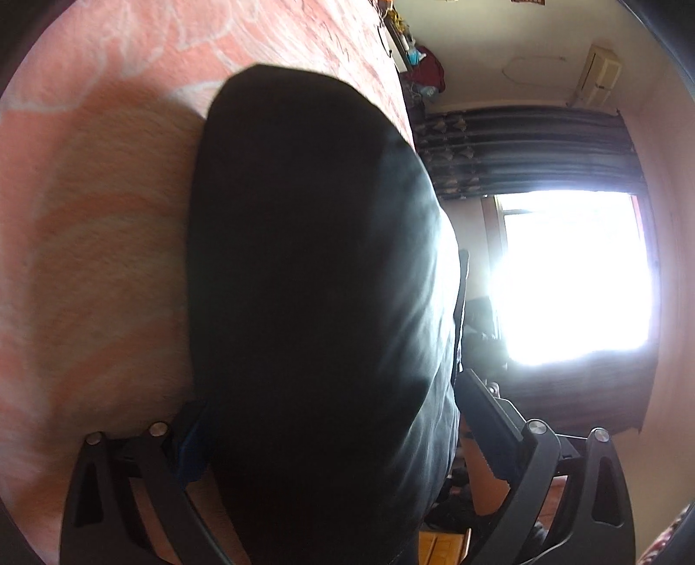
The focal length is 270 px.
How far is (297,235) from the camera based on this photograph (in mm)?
76

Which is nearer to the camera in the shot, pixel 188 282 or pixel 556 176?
pixel 188 282

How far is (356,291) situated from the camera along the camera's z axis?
7.9 centimetres

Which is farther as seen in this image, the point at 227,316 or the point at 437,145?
the point at 437,145

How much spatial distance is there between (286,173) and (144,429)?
0.328ft

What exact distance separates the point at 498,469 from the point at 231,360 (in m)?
0.096

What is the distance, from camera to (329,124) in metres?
0.077

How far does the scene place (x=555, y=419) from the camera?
5.901 feet

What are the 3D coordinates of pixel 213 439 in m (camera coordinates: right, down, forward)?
(-0.050, 0.053, 0.079)

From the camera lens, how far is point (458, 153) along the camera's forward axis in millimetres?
2072

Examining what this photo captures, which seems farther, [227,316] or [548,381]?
[548,381]

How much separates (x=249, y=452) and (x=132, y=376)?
0.160ft

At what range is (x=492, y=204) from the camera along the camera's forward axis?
2059mm

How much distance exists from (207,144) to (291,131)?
3.4 cm

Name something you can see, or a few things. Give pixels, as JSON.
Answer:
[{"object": "bright window", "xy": [573, 273]}]

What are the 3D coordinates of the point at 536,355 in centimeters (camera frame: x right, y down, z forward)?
(172.6, 55.0, 194.8)

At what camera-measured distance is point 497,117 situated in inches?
72.93

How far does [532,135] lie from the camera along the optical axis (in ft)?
5.637
